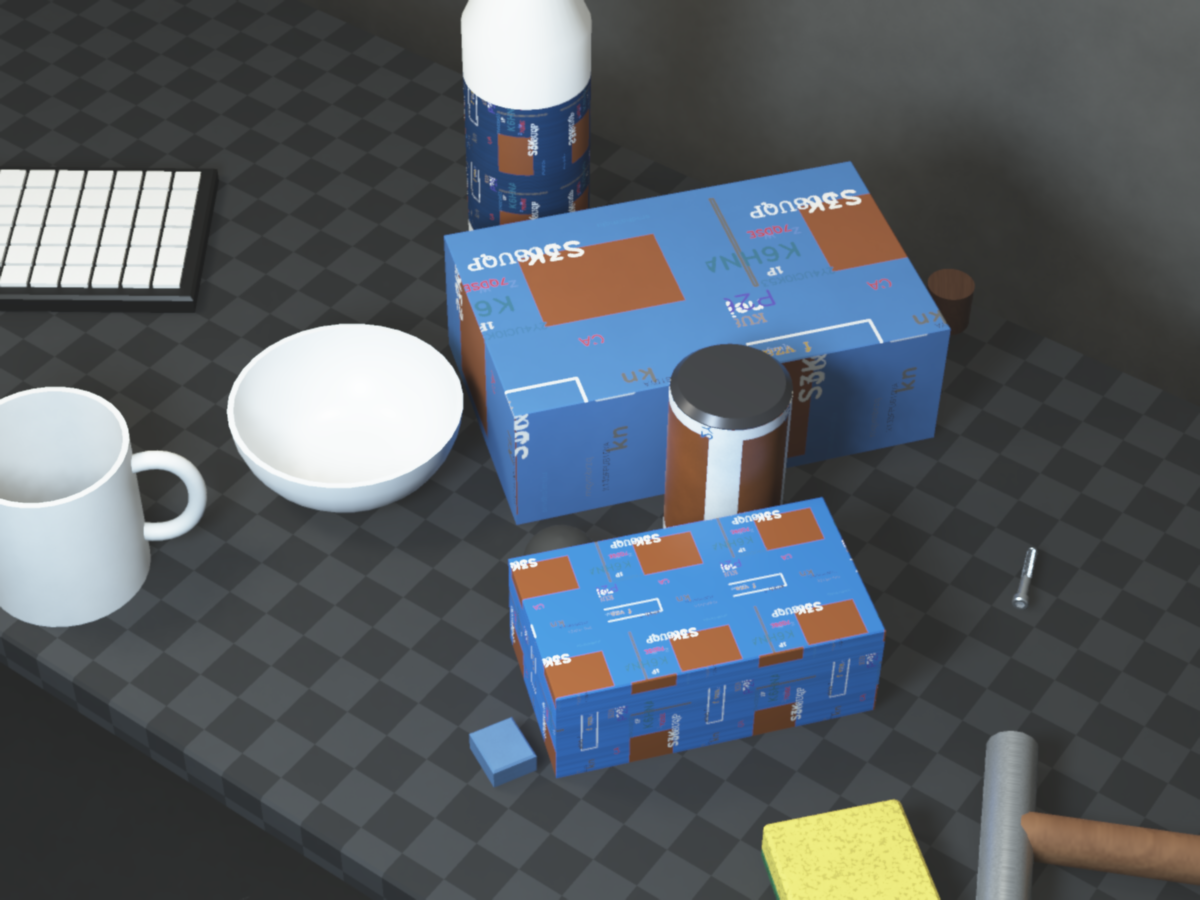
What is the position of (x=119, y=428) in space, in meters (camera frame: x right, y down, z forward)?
(-0.260, -0.012, 1.290)

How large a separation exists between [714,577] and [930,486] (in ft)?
0.649

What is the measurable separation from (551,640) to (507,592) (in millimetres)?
115

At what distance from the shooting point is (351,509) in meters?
1.336

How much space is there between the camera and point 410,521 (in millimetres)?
1365

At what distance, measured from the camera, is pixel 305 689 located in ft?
4.194

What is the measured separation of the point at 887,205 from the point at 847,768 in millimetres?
666

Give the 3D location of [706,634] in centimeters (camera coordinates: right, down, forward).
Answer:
(5.5, 9.5, 122.2)

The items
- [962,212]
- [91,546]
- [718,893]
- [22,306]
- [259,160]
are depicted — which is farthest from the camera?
[962,212]

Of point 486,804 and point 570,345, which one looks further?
point 570,345

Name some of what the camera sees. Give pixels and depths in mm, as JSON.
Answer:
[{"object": "box", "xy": [693, 635], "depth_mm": 1222}]

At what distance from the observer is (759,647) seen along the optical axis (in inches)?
47.90

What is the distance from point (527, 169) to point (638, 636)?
0.338 meters

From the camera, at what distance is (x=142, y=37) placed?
169.2 cm

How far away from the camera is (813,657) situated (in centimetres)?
122.5

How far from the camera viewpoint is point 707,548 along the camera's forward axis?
49.77 inches

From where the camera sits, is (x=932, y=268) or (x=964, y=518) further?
(x=932, y=268)

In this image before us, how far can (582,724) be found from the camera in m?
1.212
